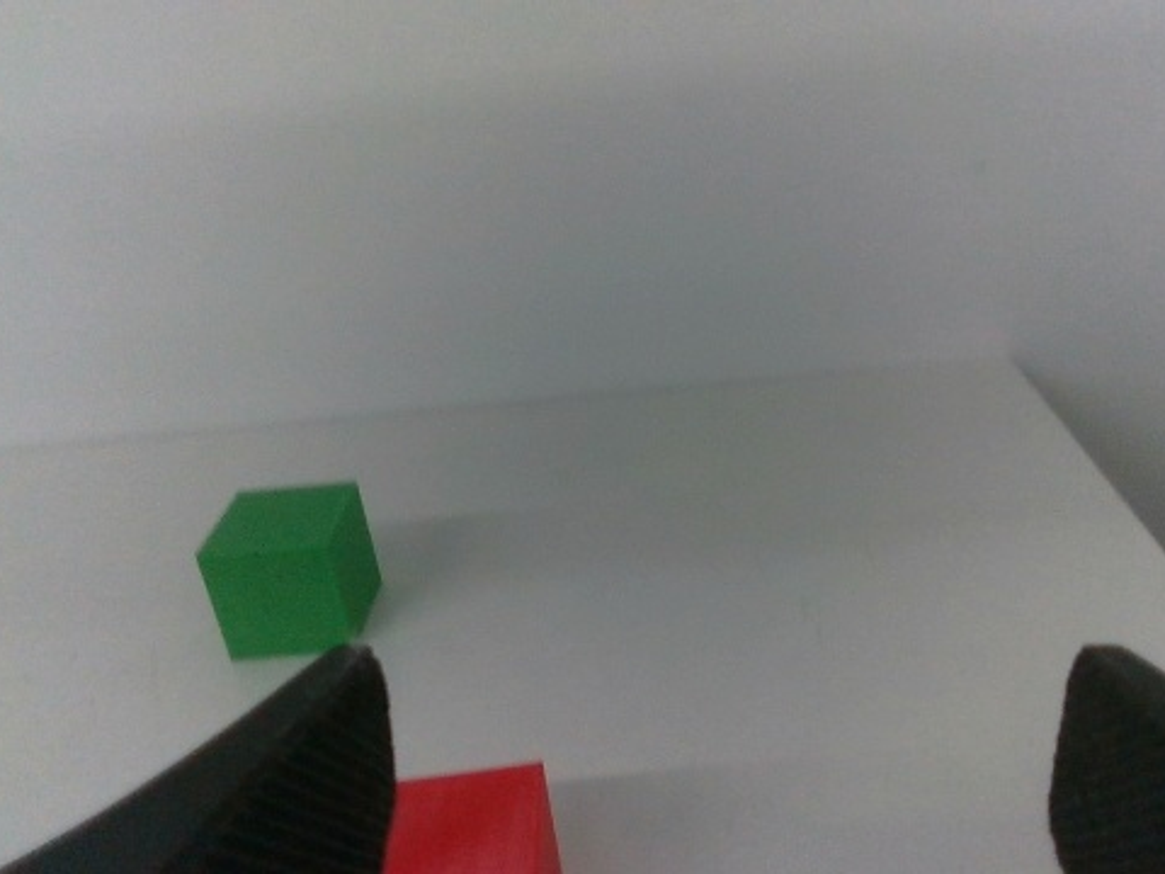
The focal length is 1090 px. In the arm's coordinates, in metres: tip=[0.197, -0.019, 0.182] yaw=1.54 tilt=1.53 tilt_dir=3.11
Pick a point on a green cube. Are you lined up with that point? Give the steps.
Green cube: pixel (290, 571)
Going straight down, the gripper lands: below the picture
Gap right in the picture ≈ -0.163 m
Gap up in the picture ≈ 0.276 m
Picture right, in the arm's axes = (cos(yaw), sin(yaw)) = (cos(1.54), sin(1.54)) = (0.031, 1.000)
Picture up, in the arm's axes = (-sin(yaw), cos(yaw)) = (-1.000, 0.031)
Move = gap right * picture right + gap up * picture up = -0.163 * (0.031, 1.000) + 0.276 * (-1.000, 0.031) = (-0.281, -0.154) m
Goal = tip + move = (0.197, -0.019) + (-0.281, -0.154) = (-0.084, -0.173) m
Length of the move = sqrt((-0.281)^2 + (-0.154)^2) = 0.320 m
Lined up (within 0.02 m)? 0.320 >= 0.02, so no
